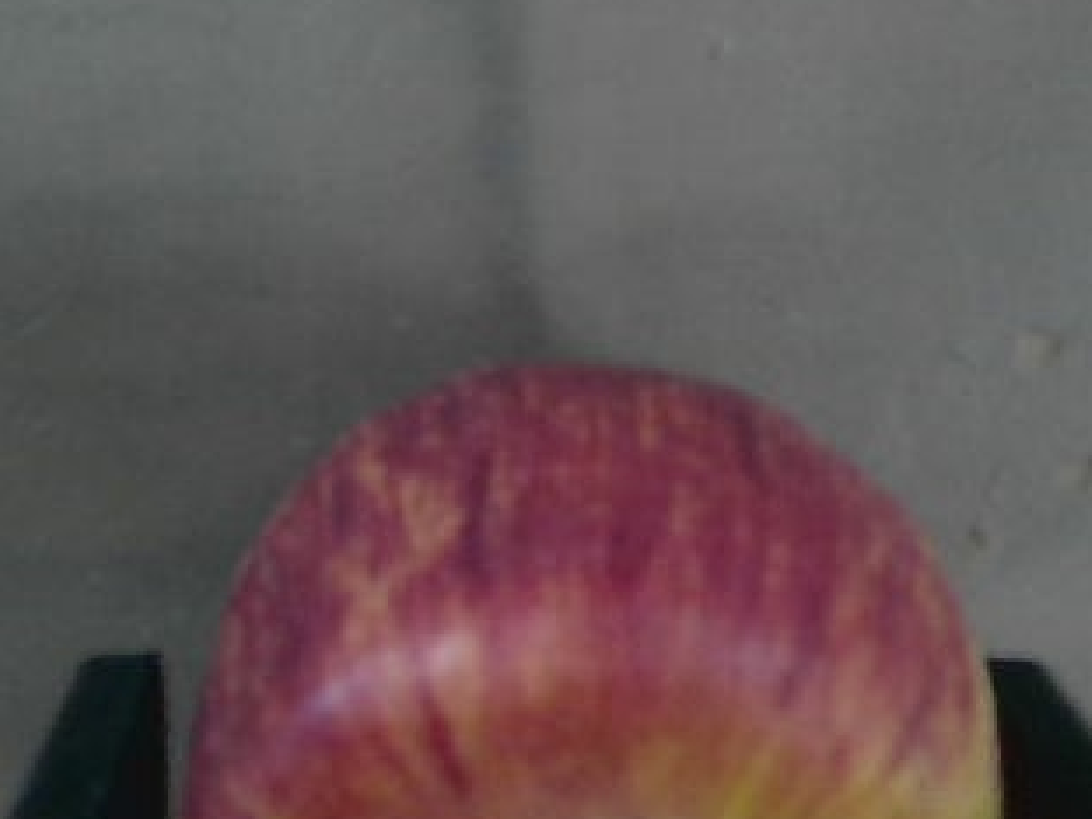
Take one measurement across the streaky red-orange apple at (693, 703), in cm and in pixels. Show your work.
Physical span ≈ 5.7 cm
Opposite edges: (204, 703), (992, 703)
Apparent span = 992 - 204 = 788 px
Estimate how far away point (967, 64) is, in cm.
15.9
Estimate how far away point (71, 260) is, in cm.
16.6
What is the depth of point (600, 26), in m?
0.160
